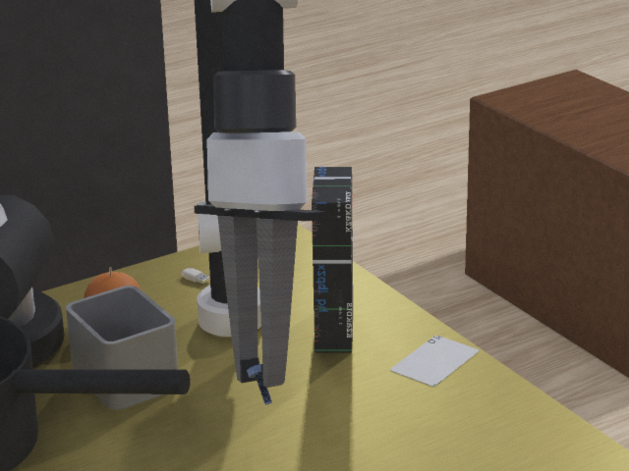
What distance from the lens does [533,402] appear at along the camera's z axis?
1.489 meters

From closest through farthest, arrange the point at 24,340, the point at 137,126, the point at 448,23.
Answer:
1. the point at 24,340
2. the point at 137,126
3. the point at 448,23

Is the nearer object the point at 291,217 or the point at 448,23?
the point at 291,217

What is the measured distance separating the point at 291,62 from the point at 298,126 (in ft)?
1.574

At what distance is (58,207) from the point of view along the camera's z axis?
208.6cm

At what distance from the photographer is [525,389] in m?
1.512

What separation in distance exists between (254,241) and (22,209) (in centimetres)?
54.7

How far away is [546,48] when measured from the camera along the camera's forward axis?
4.444 meters

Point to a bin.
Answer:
(115, 324)

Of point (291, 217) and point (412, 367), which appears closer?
point (291, 217)

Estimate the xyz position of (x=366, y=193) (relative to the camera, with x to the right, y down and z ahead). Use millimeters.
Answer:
(121, -98, 3574)

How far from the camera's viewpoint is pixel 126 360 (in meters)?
1.474

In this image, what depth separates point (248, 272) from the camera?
109.1 cm

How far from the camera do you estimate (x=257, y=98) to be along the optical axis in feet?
3.418

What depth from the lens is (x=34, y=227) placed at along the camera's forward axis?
1.570m

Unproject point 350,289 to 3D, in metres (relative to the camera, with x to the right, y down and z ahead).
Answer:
(0.036, 0.055, 1.547)

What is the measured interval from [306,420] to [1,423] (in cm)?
29.0

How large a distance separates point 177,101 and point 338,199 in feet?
8.737

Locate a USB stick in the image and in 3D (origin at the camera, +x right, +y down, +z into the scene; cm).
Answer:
[195,276], at (-13.5, 4.6, 172.0)
